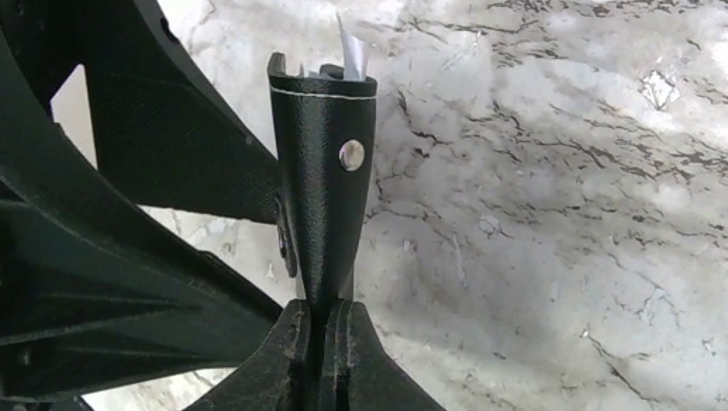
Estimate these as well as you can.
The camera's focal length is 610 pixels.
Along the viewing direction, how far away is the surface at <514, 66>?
21.3 centimeters

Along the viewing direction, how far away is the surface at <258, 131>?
28.3 centimeters

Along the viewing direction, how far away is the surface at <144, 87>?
19.1 centimeters

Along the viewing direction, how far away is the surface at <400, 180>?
23.9 centimeters

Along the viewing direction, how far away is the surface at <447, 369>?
22.7 centimeters

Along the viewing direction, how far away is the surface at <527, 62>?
21.0 centimeters

